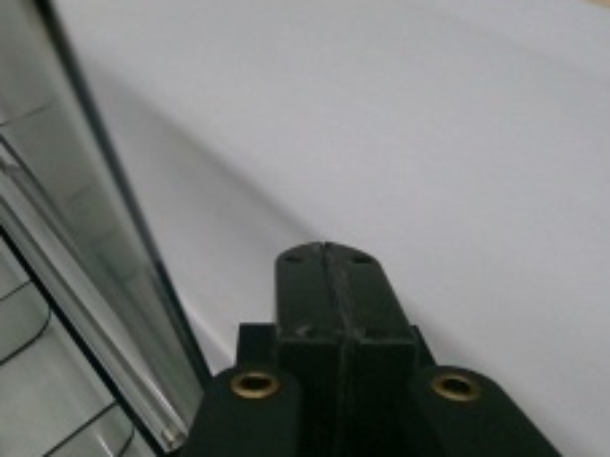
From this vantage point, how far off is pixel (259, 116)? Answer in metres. 0.272 metres
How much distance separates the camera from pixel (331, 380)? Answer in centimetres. 7.4 centimetres
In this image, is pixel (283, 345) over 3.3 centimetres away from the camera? yes
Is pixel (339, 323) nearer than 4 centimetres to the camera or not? no
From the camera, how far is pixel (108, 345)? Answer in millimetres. 143 millimetres
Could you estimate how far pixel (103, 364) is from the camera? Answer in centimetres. 14.0 centimetres
